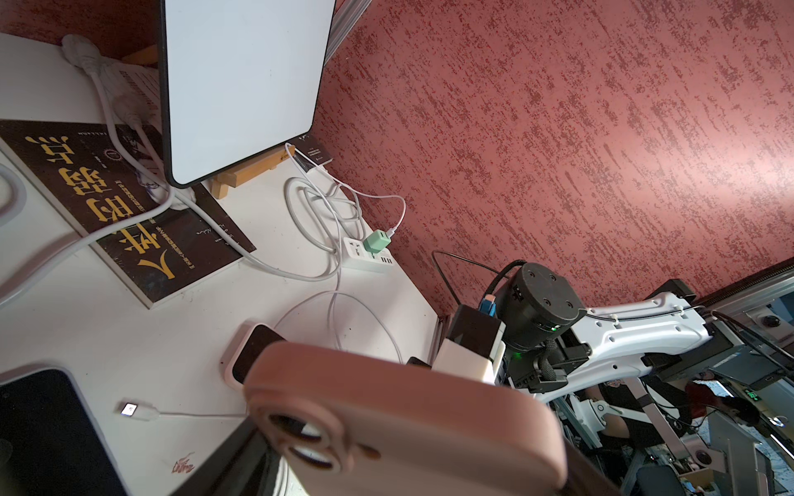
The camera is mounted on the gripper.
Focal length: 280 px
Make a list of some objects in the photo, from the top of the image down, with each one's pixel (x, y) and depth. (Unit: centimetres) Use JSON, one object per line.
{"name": "white tablet", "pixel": [240, 79], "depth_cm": 34.7}
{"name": "green charger", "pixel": [374, 243], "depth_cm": 59.5}
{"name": "white power strip", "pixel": [355, 255], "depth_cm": 56.1}
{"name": "black smartphone", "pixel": [259, 336], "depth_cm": 33.2}
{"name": "white usb cable", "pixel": [136, 411], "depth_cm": 23.2}

